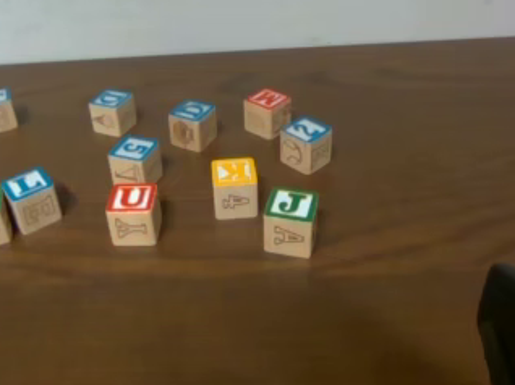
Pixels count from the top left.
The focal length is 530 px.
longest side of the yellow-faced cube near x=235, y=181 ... 4 cm
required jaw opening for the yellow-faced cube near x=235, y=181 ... 3 cm
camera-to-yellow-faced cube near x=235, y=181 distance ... 35 cm
